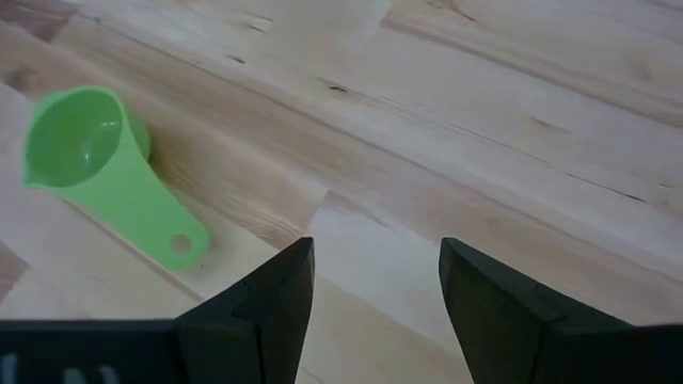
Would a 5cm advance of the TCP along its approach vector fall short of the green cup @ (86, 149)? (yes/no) yes
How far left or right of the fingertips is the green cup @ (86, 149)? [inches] To line the gripper up with the green cup @ (86, 149), it needs to move 7.1in left.
